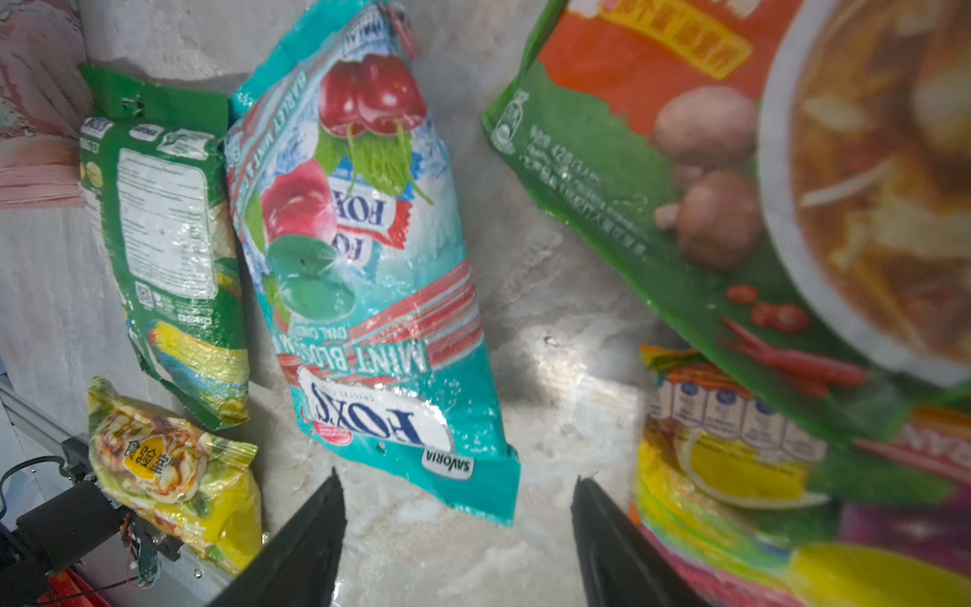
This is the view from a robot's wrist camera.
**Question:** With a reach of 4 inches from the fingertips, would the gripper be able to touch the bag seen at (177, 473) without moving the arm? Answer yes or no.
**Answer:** no

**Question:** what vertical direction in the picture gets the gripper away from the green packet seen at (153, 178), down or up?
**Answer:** down

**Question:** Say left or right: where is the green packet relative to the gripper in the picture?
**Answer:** left

